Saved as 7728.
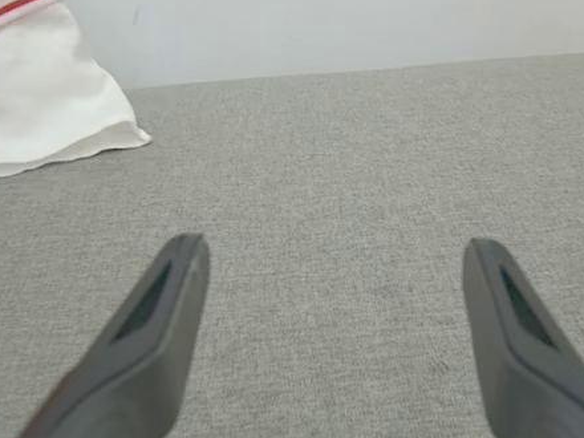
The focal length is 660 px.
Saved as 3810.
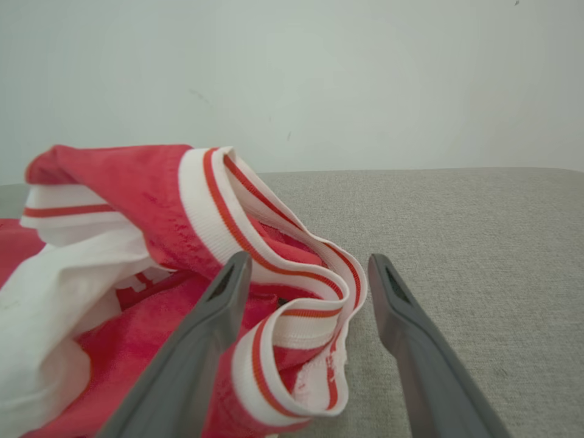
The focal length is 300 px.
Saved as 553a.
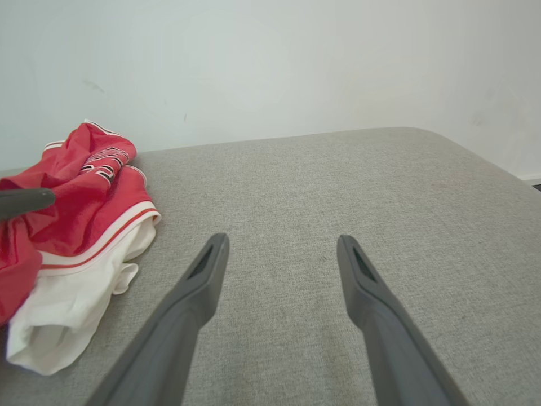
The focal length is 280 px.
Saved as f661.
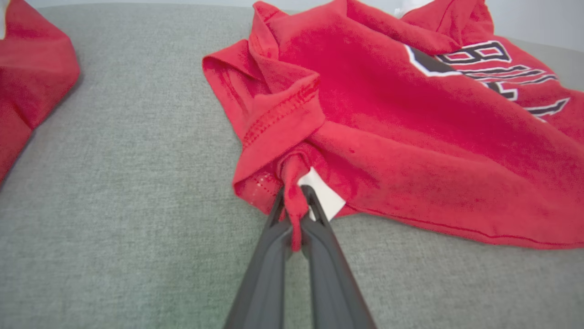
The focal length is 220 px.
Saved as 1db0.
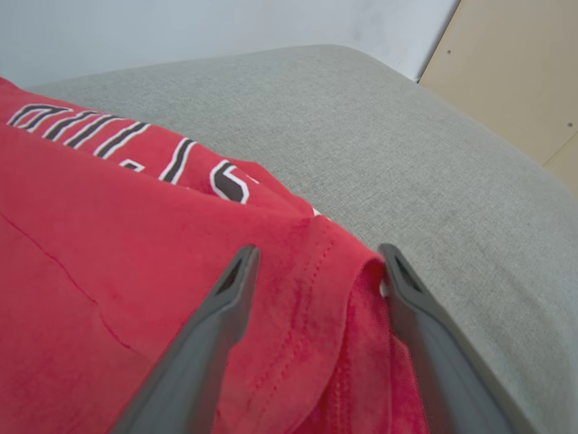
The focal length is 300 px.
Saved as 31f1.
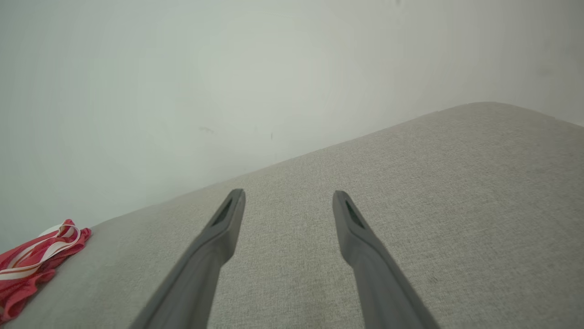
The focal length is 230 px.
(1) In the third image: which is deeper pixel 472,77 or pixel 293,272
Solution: It's pixel 472,77.
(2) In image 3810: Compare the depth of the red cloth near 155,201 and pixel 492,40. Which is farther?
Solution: That would be pixel 492,40.
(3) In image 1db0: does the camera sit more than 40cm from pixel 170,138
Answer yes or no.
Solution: No.
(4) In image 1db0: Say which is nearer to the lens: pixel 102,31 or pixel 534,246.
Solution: The nearer one is pixel 534,246.
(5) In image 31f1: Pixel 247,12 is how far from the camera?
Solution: That's 49.0cm.
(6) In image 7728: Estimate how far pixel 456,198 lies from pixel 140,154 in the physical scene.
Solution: That's roughly 16.6cm.
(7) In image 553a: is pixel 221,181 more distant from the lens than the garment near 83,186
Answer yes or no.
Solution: Yes.
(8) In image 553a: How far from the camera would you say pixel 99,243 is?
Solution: 19.5cm or so.
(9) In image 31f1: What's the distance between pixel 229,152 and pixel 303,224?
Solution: Estimated: 45.0cm.
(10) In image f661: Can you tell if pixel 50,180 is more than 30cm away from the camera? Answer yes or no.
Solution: No.
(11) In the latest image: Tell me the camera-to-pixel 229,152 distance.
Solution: Roughly 65.6cm from the viewpoint.
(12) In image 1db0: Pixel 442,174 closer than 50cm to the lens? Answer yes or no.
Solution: Yes.
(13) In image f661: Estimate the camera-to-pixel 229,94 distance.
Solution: Its depth is about 15.0cm.
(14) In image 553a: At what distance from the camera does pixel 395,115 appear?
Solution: Its depth is about 65.4cm.
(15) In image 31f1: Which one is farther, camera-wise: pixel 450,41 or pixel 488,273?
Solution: Pixel 450,41 sits farther back.
